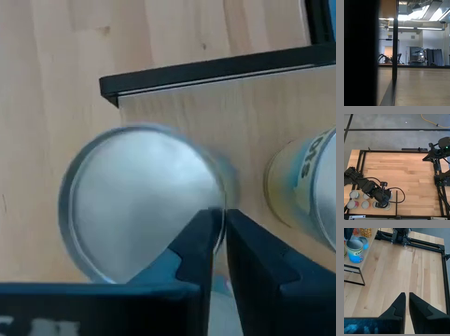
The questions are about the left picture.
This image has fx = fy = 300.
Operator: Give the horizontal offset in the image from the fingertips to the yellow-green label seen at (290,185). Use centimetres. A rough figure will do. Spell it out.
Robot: four centimetres right
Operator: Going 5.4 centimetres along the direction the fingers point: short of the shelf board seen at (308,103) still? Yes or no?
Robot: yes
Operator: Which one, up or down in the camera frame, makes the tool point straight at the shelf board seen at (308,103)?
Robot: up
